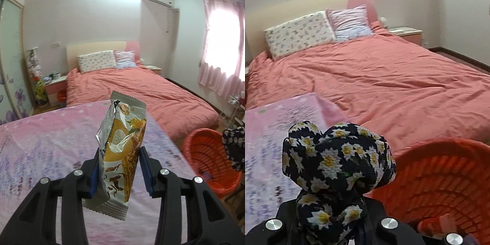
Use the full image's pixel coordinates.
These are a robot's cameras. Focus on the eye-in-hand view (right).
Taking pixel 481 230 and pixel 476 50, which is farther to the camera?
pixel 476 50

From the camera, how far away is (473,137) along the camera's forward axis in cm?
77.3

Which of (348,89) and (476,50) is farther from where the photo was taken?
(476,50)

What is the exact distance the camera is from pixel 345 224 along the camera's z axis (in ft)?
0.261

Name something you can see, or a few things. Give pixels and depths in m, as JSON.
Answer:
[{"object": "orange basket", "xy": [489, 169], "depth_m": 0.327}, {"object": "coral bed", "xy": [385, 85], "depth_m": 1.146}, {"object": "bunched dark daisy-print cloth", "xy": [338, 162], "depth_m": 0.090}]

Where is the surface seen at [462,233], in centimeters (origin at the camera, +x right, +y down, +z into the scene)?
(22.7, 24.4, 40.4)

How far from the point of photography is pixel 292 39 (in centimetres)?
189.0

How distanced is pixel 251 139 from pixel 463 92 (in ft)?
3.094

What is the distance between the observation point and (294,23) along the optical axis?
189.6 centimetres

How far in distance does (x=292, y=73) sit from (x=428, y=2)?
2261 mm

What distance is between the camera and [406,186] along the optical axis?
1.274 ft

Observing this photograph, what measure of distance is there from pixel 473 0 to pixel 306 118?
2.713m

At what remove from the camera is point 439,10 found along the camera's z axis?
272.2cm

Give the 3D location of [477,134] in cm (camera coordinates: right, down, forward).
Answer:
(44.3, 4.1, 77.8)

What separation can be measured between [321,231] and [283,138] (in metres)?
0.345

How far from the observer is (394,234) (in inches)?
2.79

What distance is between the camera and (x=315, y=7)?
2005mm
